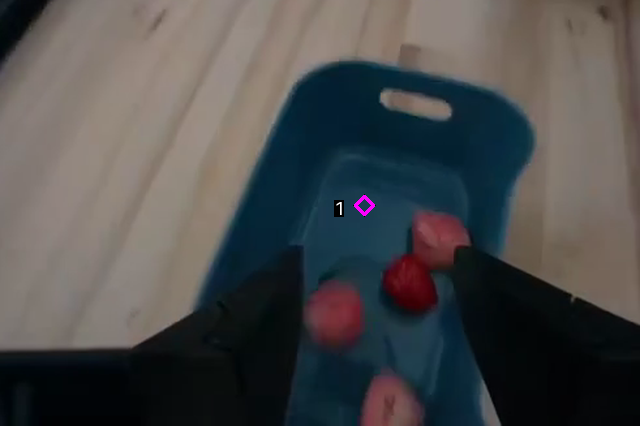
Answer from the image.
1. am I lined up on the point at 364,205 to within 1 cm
no
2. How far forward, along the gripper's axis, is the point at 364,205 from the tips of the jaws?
10.8 cm
